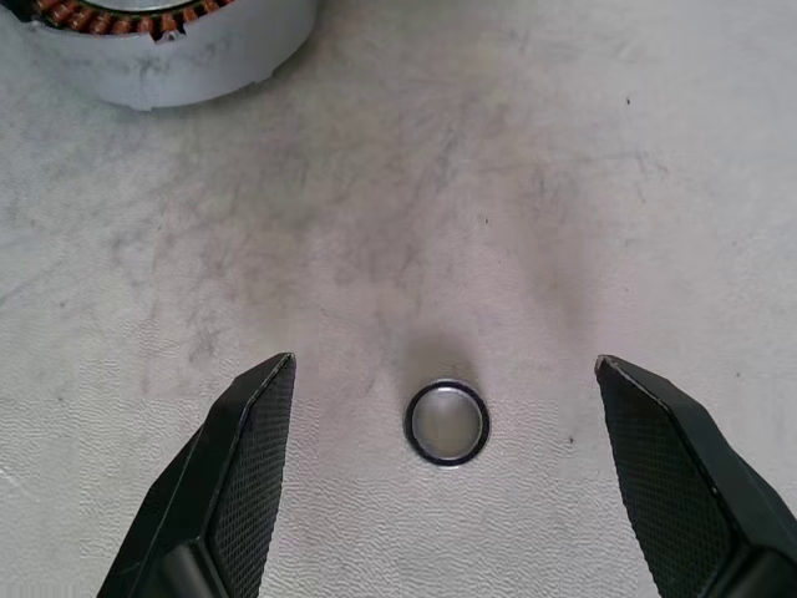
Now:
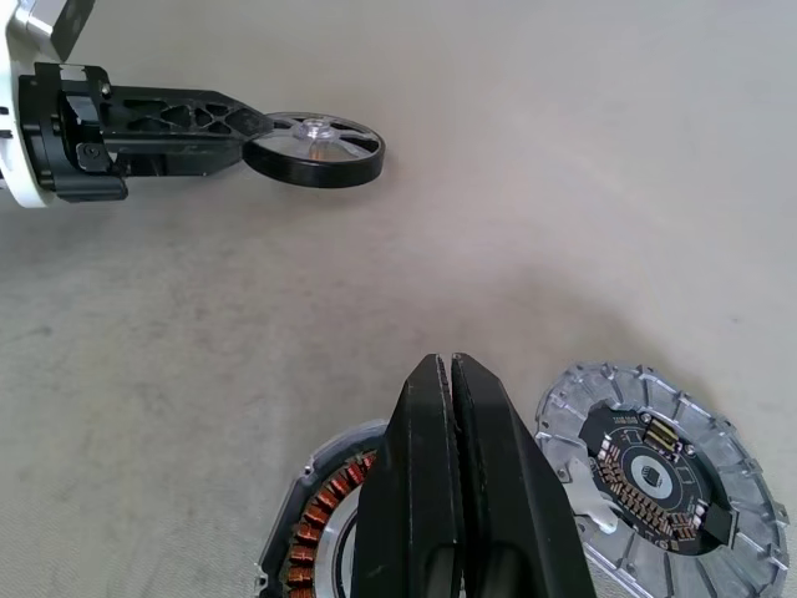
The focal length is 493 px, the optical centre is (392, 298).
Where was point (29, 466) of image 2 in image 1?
out of view
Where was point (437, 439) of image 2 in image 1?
on the gripper
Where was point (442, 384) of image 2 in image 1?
on the gripper
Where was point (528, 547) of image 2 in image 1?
on the gripper
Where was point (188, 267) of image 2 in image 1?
out of view
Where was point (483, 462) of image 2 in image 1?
on the gripper
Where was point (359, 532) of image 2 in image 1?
on the gripper
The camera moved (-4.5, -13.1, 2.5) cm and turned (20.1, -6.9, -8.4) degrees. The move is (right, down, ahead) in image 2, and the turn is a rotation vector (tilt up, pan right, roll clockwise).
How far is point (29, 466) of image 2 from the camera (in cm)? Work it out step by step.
In image 1: out of view, so can't triangulate
Depth by eye ≈ 18.4 cm
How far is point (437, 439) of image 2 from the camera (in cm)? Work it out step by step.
In image 1: it moves with the camera, so can't triangulate
Depth by eye ≈ 7.3 cm
